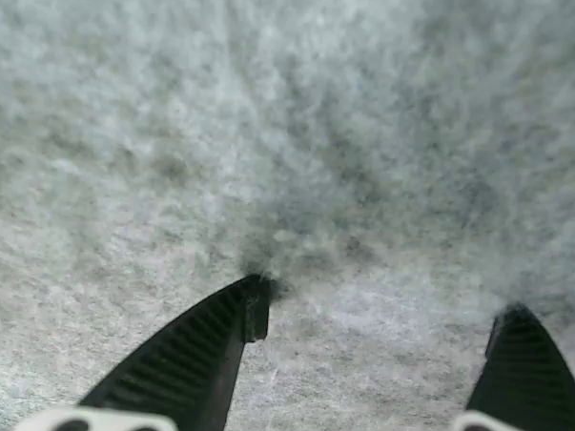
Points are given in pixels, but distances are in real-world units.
Between point (385, 25) and point (384, 266), the distance is 56 millimetres.
Judging by eye, point (64, 308) is 133 millimetres from the camera.
Between point (212, 146) and point (217, 335), the distance is 41 millimetres.
Point (217, 335) lies at roughly 94 millimetres from the camera.
Along the camera's viewing axis, point (384, 266) is 100 millimetres out.
